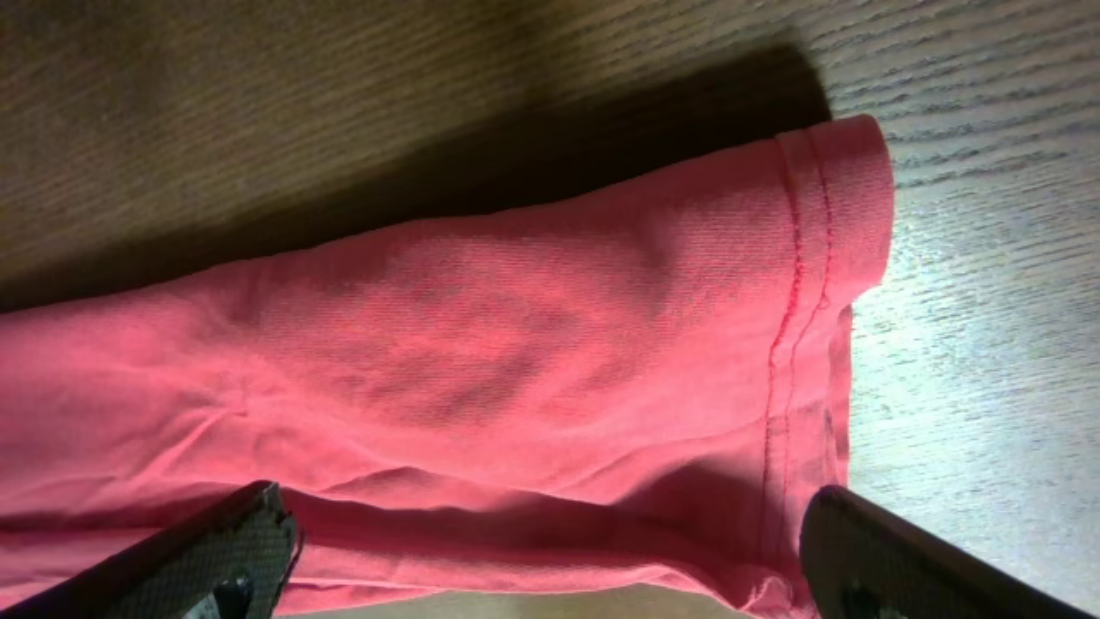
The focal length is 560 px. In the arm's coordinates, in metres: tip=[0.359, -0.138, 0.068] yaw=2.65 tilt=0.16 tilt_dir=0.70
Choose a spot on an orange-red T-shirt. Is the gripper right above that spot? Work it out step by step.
Orange-red T-shirt: pixel (514, 379)
Where the gripper would land: (557, 349)
Error right in the picture ~ -0.010 m
Error up in the picture ~ -0.010 m
Picture right, in the arm's axes = (cos(yaw), sin(yaw)) = (cos(2.65), sin(2.65)) = (-0.882, 0.472)
Picture up, in the arm's axes = (-sin(yaw), cos(yaw)) = (-0.472, -0.882)
Move = error right * picture right + error up * picture up = -0.010 * (-0.882, 0.472) + (-0.010) * (-0.472, -0.882) = (0.014, 0.004) m
New position = tip + move = (0.359, -0.138) + (0.014, 0.004) = (0.373, -0.134) m
Distance to move = sqrt(0.014**2 + 0.004**2) = 0.015 m
Lined up (within 0.02 m)? 0.015 < 0.02, so yes
